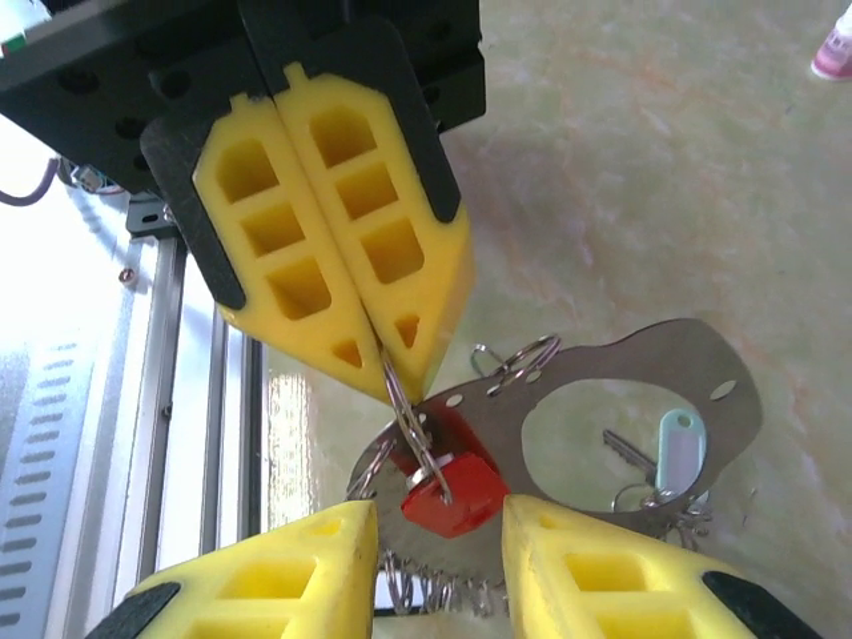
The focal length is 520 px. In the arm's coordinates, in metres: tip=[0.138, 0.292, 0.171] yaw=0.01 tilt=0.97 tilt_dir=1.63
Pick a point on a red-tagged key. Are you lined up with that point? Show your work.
Red-tagged key: at (454, 486)
Where the gripper would land if lowered straight down: (446, 541)
Gap right in the picture ≈ 0.003 m
Gap up in the picture ≈ 0.009 m
Picture right, in the arm's axes = (cos(yaw), sin(yaw)) = (cos(0.01), sin(0.01)) = (1.000, 0.010)
Picture up, in the arm's axes = (-sin(yaw), cos(yaw)) = (-0.010, 1.000)
Move = gap right * picture right + gap up * picture up = 0.003 * (1.000, 0.010) + 0.009 * (-0.010, 1.000) = (0.003, 0.009) m
Goal = tip + move = (0.138, 0.292) + (0.003, 0.009) = (0.141, 0.301) m
Length of the move = sqrt(0.003^2 + 0.009^2) = 0.009 m
Lined up (within 0.02 m)? 0.009 < 0.02, so yes
